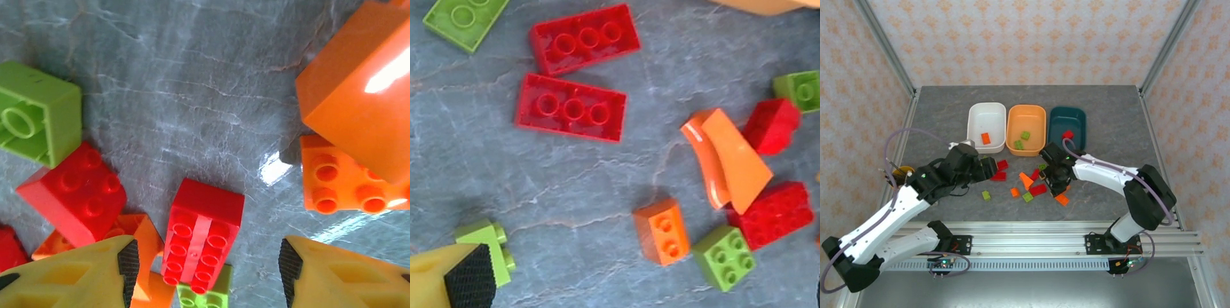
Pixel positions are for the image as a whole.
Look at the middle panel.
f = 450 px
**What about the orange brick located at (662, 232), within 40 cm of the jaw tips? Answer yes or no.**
Yes

